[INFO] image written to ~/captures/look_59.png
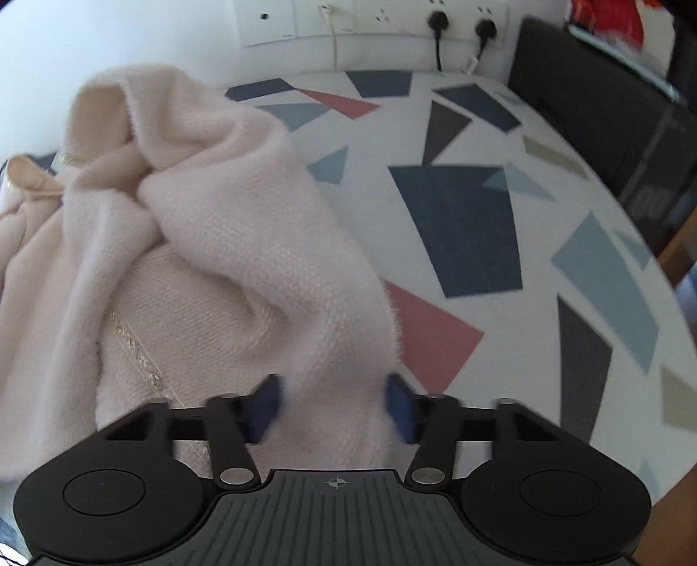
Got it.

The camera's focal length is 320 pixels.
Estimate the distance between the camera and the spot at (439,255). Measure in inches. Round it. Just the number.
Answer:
9
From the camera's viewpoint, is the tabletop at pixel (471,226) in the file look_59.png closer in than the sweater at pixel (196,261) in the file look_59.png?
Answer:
No.
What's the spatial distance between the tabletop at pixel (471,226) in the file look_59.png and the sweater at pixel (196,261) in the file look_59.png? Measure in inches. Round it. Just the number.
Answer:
8
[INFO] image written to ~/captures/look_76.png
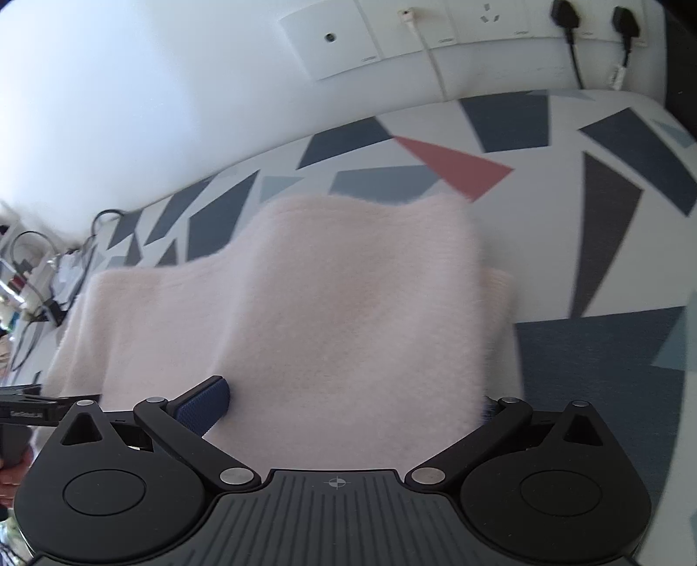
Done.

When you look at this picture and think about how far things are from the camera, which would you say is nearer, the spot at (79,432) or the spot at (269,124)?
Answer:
spot at (79,432)
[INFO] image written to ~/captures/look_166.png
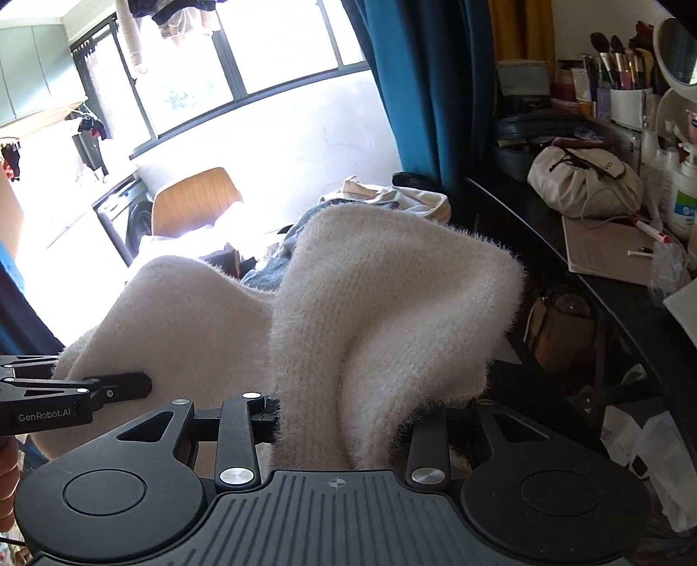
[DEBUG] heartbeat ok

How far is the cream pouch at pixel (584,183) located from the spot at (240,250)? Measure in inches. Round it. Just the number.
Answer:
37
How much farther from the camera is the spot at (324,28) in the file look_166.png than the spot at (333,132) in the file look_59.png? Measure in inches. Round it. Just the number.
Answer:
52
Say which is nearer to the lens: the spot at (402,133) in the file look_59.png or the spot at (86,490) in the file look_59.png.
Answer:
spot at (86,490) in the file look_59.png
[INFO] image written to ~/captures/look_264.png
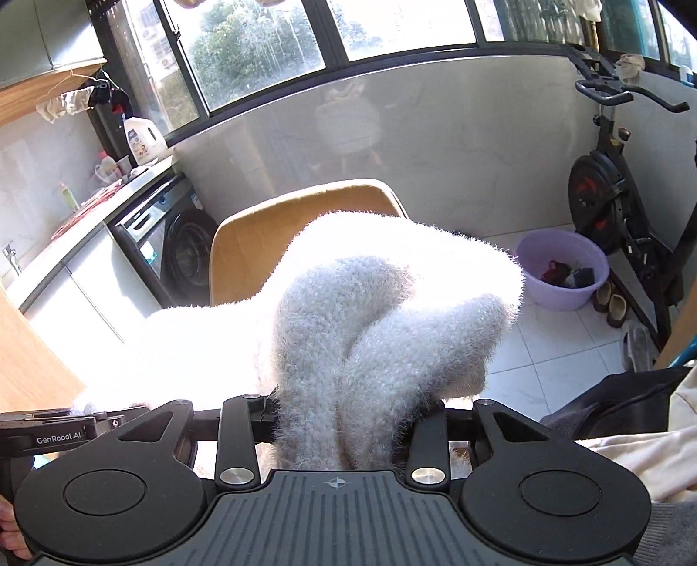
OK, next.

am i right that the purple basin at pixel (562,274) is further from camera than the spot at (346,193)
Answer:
Yes.
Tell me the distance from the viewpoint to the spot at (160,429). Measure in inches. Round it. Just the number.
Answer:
3
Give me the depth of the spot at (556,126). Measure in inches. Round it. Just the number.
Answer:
45
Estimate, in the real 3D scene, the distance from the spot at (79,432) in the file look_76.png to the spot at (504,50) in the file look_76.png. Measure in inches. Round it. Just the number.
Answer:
17
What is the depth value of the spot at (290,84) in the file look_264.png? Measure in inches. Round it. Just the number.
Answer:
52
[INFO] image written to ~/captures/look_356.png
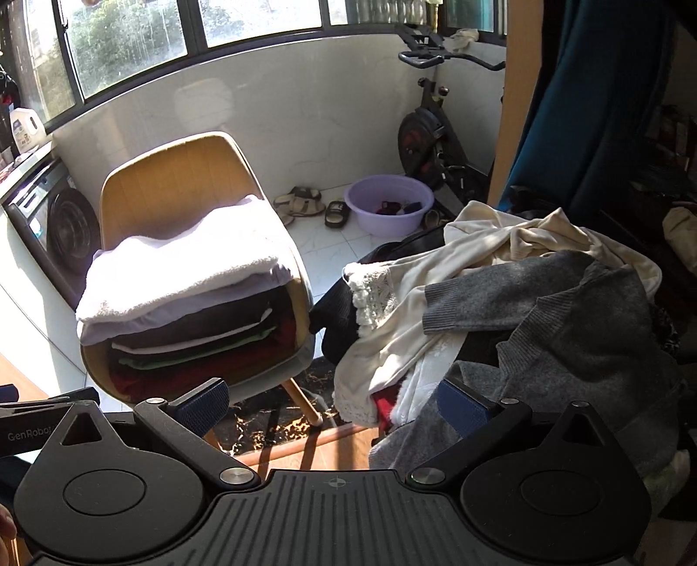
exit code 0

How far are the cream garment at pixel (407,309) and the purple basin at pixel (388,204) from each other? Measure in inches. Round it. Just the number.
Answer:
52
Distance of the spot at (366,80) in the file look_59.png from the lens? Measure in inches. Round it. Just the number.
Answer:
15
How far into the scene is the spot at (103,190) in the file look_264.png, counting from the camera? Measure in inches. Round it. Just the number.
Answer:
52
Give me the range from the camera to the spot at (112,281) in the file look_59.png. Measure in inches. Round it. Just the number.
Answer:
6
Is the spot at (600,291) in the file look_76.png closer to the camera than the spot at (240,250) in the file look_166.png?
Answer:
Yes.
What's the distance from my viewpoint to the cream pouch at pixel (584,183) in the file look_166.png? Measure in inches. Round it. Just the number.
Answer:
16
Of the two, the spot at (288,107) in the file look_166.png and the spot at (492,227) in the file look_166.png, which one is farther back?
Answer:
spot at (288,107) in the file look_166.png
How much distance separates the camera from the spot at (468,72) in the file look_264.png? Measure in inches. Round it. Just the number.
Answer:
44
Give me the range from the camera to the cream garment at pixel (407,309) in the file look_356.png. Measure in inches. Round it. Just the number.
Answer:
21
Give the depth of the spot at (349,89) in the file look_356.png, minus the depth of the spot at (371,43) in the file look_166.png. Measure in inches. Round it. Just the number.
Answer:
39
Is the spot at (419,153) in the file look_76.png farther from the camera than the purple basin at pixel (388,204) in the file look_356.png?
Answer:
No.
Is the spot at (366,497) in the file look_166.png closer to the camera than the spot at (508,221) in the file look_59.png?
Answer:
Yes.
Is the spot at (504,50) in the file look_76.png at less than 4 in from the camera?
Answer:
No.
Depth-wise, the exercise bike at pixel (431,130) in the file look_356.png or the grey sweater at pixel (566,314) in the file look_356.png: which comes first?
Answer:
grey sweater
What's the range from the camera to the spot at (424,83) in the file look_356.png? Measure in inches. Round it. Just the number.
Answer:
51
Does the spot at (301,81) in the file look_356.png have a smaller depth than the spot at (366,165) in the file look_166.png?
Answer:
Yes.
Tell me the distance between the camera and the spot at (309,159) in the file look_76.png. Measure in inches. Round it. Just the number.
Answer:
13
